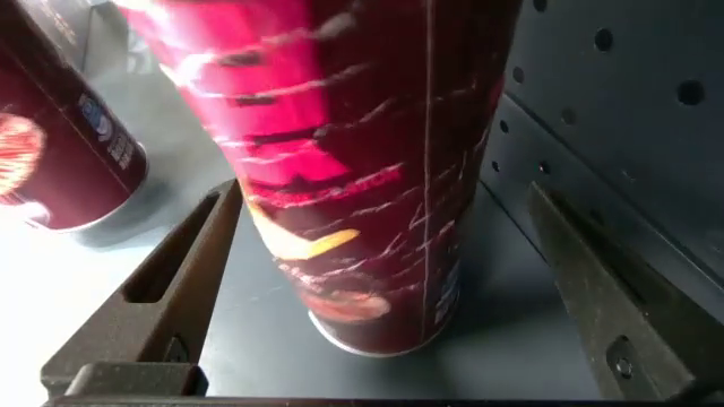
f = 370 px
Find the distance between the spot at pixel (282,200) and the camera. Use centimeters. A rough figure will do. 8
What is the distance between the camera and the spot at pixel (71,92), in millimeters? 153
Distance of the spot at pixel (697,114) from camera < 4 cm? No
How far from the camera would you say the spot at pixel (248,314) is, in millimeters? 171
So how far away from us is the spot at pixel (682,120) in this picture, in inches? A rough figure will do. 3
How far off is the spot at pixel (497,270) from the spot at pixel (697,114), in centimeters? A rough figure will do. 10
